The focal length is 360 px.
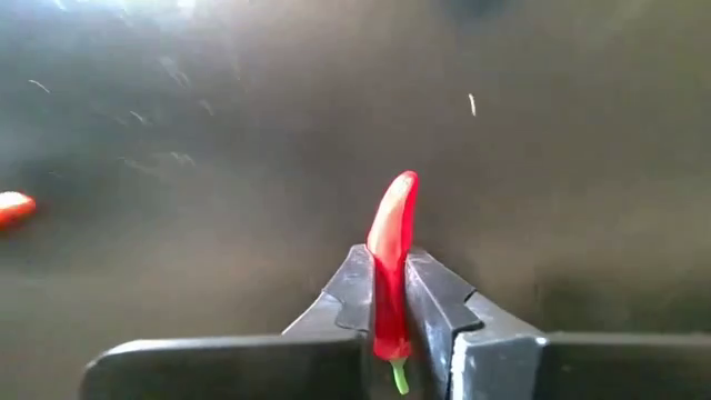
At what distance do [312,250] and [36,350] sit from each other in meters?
0.124

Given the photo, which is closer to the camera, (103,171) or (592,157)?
(592,157)

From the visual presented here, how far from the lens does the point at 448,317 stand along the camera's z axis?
0.065 metres

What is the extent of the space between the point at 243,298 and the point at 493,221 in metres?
0.100

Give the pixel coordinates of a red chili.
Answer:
(388,256)

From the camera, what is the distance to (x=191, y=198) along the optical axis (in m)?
0.149

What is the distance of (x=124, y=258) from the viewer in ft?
0.489

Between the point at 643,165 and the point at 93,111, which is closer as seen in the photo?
the point at 643,165

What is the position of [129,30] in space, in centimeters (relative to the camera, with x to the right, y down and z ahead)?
(-10.6, -7.8, 16.3)

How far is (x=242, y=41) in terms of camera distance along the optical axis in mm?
156

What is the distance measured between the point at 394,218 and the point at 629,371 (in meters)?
0.072

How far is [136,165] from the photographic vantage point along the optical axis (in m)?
0.154

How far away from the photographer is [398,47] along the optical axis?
0.481 feet

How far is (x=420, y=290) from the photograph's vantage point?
0.079m

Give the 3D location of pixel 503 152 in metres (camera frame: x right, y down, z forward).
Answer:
(0.053, -0.018, 0.136)

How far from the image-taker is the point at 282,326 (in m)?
0.138

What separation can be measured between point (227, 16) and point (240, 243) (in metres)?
0.100
